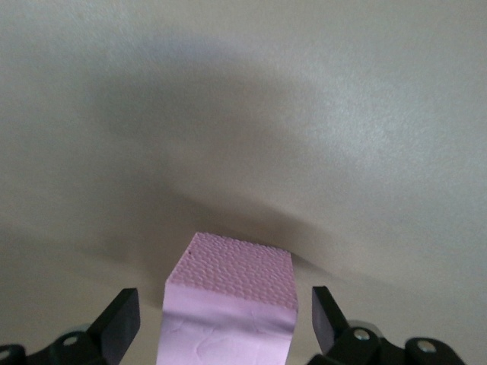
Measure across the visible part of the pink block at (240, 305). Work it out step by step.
Physical span ≈ 5.9 cm
Endpoints: (164, 297), (297, 311)
Span in pixels = √((297 - 164)² + (311 - 297)²) = 134 px
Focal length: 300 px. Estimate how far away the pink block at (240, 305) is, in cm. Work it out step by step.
Distance = focal length · physical span / span in pixels = 300 · 5.9 / 134 = 13.2 cm
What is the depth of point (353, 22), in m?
0.15
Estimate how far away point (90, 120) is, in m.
0.17
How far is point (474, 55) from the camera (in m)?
0.15
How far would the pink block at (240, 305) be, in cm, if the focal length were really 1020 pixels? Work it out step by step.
Distance = focal length · physical span / span in pixels = 1020 · 5.9 / 134 = 44.9 cm
